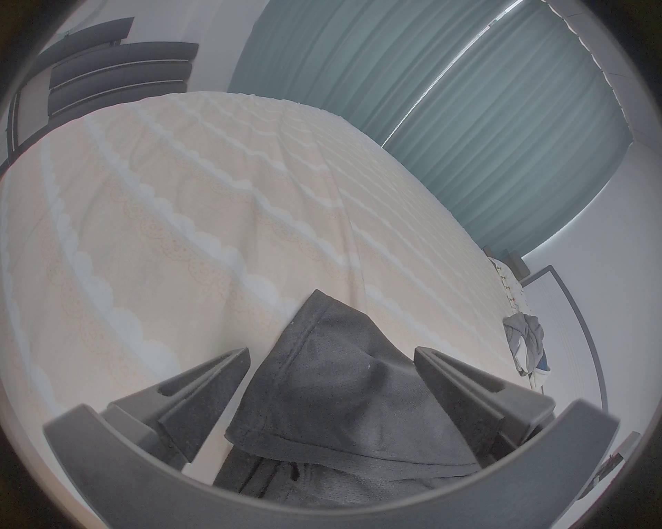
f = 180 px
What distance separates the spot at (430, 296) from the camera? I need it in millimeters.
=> 251
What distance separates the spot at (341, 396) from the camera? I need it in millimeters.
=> 104
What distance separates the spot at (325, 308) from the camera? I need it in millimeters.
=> 135
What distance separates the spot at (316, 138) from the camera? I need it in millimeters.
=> 374
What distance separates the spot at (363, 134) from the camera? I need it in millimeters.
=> 852
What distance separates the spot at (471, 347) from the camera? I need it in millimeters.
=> 245
